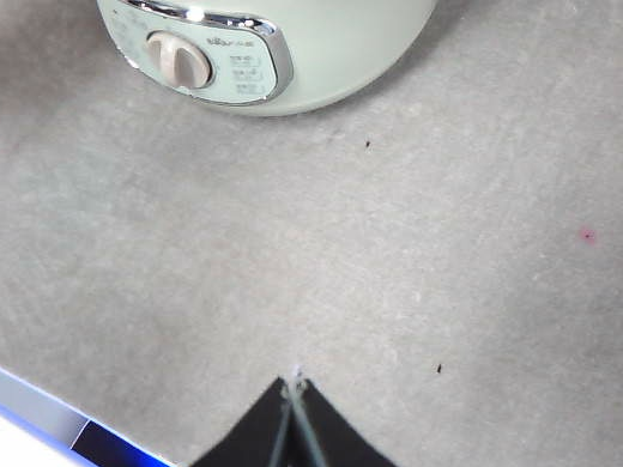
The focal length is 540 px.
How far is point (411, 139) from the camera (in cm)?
38.5
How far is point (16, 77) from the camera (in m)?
0.424
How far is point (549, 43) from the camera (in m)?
0.394
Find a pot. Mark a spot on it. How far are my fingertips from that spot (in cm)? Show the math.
Where the fingertips would meet: pixel (296, 389), depth ≈ 13.4 cm
Pot: pixel (324, 49), depth ≈ 31.9 cm
Ahead = object depth - fingertip depth = 31.9 - 13.4 = 18.5 cm
Right of the fingertips ≈ 1.6 cm
Down from the fingertips ≈ -16.5 cm
Straight-line distance = sqrt(ahead^2 + right^2 + down^2) = sqrt(18.5^2 + 1.6^2 + (-16.5)^2) = 24.8 cm
